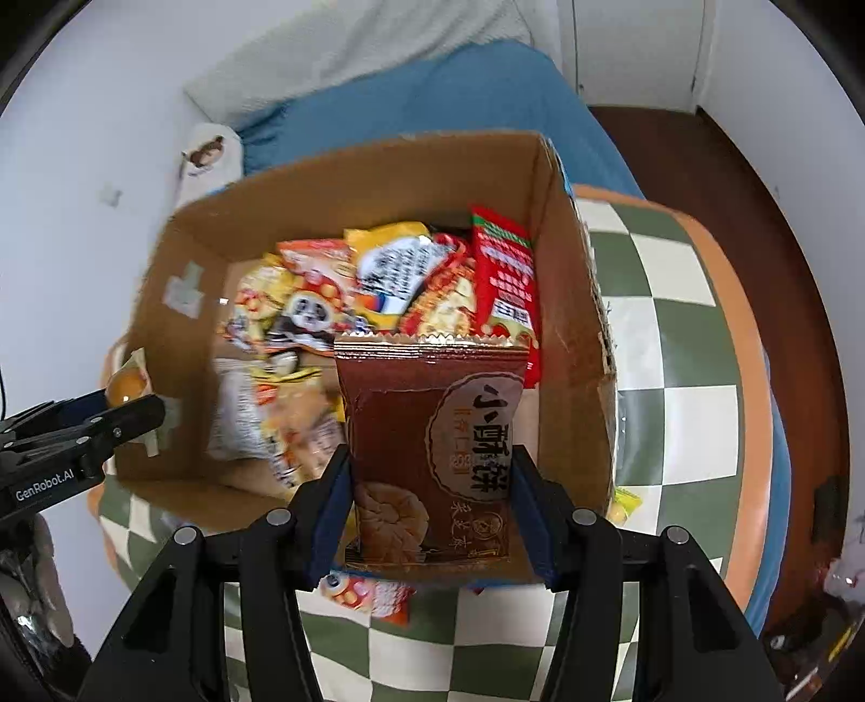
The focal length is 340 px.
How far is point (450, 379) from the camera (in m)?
0.10
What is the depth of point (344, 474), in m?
0.10
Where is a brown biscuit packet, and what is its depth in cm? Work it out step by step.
Pixel: (431, 405)
Edge pixels: (349, 448), (510, 452)
Span in pixels = sqrt((510 - 349)^2 + (452 - 448)^2) = 161 px
True span ≈ 5.5 cm
Depth = focal length * true span / span in pixels = 340 * 5.5 / 161 = 11.6 cm
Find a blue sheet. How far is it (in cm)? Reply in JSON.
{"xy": [500, 83], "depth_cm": 80.4}
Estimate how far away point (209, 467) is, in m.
0.29
